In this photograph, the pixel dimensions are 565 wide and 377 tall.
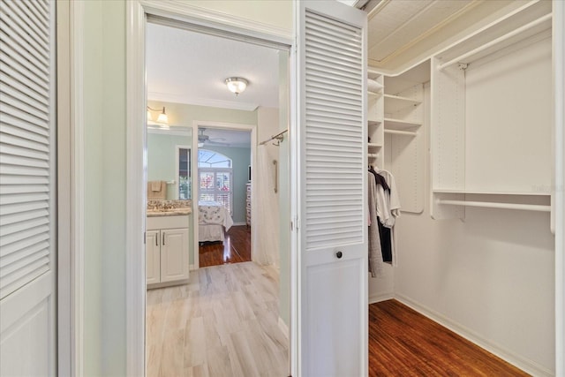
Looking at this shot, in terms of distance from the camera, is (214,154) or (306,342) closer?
(306,342)

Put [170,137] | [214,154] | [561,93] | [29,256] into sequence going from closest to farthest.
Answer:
[29,256]
[561,93]
[170,137]
[214,154]

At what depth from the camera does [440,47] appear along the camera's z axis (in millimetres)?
2033

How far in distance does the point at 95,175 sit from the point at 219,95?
103 inches

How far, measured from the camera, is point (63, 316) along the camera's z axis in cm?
83

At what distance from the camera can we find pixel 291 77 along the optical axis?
4.07ft

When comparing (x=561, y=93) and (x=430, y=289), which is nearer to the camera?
(x=561, y=93)

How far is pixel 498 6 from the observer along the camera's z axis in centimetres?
165

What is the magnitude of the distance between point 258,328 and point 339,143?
1706 millimetres

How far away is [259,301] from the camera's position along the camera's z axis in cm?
244

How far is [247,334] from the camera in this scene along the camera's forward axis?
1948 mm

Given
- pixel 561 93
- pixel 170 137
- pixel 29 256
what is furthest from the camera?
pixel 170 137

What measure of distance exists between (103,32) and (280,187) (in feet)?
4.70

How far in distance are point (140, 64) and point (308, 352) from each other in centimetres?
164

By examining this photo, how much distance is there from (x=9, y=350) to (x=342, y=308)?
1.28 m

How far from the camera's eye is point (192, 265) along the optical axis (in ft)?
11.0

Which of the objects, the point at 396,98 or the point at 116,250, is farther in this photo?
the point at 396,98

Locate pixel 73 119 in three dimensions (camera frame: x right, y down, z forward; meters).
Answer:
(-0.75, -0.25, 0.85)

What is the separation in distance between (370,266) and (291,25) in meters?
1.73

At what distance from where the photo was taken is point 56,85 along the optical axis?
82 cm

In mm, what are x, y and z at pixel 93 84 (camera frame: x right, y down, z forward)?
(-791, -435, 979)

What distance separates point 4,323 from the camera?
59cm

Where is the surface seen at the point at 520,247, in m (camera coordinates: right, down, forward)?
(1.67, 0.41, 1.64)
